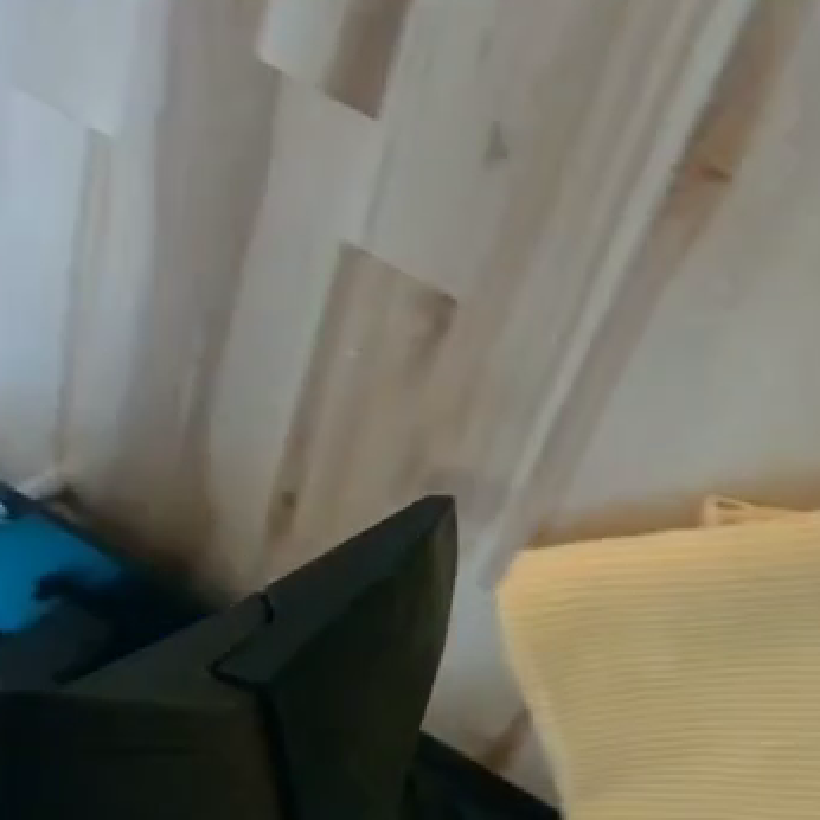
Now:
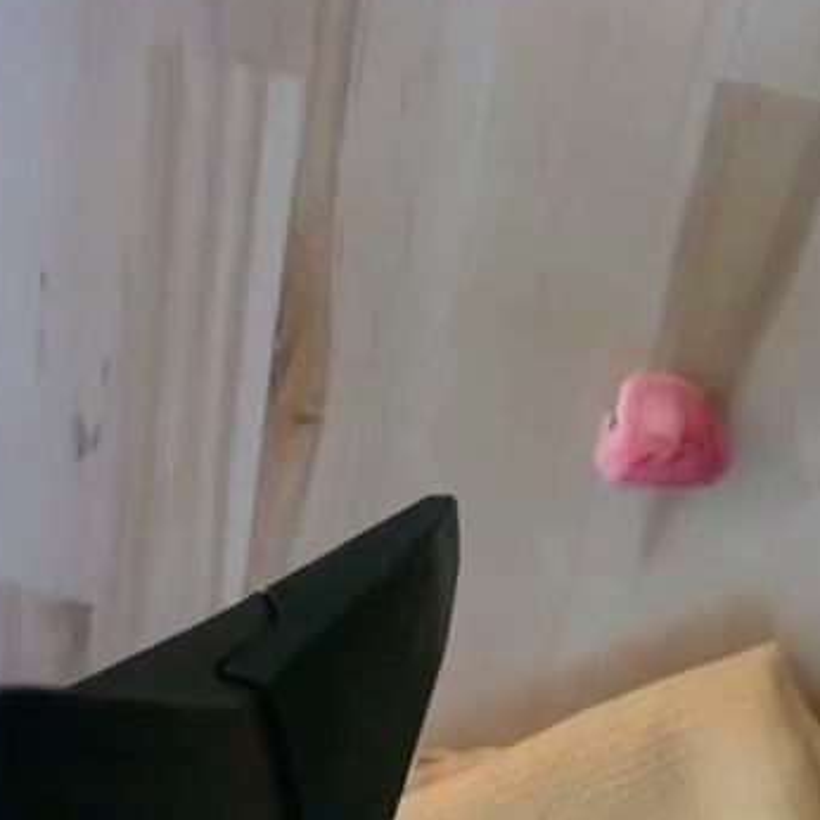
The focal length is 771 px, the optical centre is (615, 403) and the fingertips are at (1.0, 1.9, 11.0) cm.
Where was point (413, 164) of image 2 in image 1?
out of view
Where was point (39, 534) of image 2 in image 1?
[429, 226]
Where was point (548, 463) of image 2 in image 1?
out of view
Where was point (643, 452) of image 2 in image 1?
out of view
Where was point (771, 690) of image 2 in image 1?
out of view
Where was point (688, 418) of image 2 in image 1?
out of view
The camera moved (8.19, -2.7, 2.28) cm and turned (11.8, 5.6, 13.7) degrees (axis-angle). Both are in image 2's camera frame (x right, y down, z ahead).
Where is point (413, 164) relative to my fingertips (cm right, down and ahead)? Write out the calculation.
Same point in image 1: out of view, so can't triangulate
Depth by eye: about 18.8 cm
Right of the camera = (x - centre x) * depth / focal length = (413 - 615) * 18.8 / 771 = -4.9 cm
Down from the camera = (y - centre y) * depth / focal length = (164 - 403) * 18.8 / 771 = -5.8 cm
Offset = (right, down, depth) - fingertips = (-4.9, -5.8, 18.8) - (1.0, 1.9, 11.0) = (-5.9, -7.7, 7.8) cm
If I closed now, would that point be between the fingertips? no
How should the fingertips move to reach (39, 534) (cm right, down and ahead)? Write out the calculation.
Same point in image 1: (429, 226)
Lens distortion: small
With the camera's turn undone = (429, 226) rotated by (-11.8, -5.6, -13.7) degrees = (334, 442)
Disparity in x = 334 - 39 = 295 px
Pixels from centre = 334 - 615 = -281 px
Depth = (focal length * move right - pixels from centre * move ahead) / disparity = (771 * 8.19 - (-281) * 2.28) / 295 = (6314.49 - (-640.68)) / 295 = 6955.17 / 295 = 23.6 cm
Right of the camera: about -17.9 cm
Down from the camera: about 4.1 cm
Offset = (right, down, depth) - fingertips = (-17.9, 4.1, 23.6) - (1.0, 1.9, 11.0) = (-18.9, 2.2, 12.6) cm
If I closed now, would that point be between the fingertips? no
